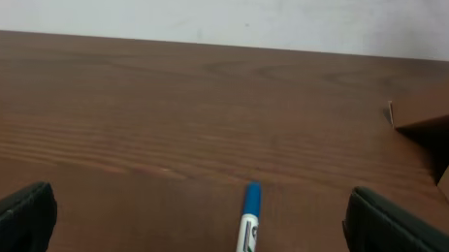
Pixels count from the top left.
The forward offset of the box at column 439, row 117 from the gripper's fingertips along the gripper's axis is 21 centimetres.
The approach depth from the fingertips to the blue cap at column 253, row 189 is about 16 centimetres.
From the hand camera's perspective, the blue marker at column 249, row 220 is offset from the gripper centerline by 15 centimetres down.
In this image, the box at column 439, row 117 sits on the gripper's right.
Relative to my fingers, the blue cap at column 253, row 189 is on my right.
